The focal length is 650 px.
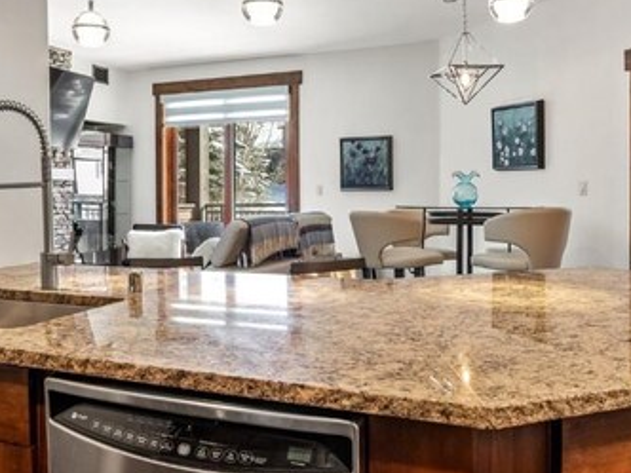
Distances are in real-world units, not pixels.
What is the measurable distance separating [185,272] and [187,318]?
0.74 metres

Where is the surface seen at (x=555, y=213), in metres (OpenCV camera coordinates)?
(1.62, -0.16, 4.51)

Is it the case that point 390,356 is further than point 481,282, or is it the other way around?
point 481,282

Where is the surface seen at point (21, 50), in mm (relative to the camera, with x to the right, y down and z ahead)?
(-1103, -699, 2354)

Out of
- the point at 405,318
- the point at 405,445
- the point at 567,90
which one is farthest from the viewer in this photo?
the point at 567,90

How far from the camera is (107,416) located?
113cm

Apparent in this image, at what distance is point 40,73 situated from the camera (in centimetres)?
245

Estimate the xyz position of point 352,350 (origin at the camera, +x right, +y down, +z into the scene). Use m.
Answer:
(0.06, 0.20, 1.17)

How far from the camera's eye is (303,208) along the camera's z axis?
23.9ft

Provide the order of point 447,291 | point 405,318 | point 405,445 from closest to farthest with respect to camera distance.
point 405,445 → point 405,318 → point 447,291

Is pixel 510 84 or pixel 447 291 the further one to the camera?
pixel 510 84

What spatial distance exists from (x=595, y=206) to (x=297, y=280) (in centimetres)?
365

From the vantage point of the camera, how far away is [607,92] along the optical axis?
4.77 meters

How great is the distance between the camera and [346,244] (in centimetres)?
706

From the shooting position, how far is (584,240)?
5.10m

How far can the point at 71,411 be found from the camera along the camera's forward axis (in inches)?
46.2

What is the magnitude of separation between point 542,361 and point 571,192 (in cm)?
446

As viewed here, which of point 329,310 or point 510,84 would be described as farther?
point 510,84

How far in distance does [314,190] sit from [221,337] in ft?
19.6

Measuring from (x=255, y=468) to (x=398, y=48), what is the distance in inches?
247

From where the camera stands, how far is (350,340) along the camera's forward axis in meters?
1.24

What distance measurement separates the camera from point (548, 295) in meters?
1.76

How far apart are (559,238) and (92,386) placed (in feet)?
13.0
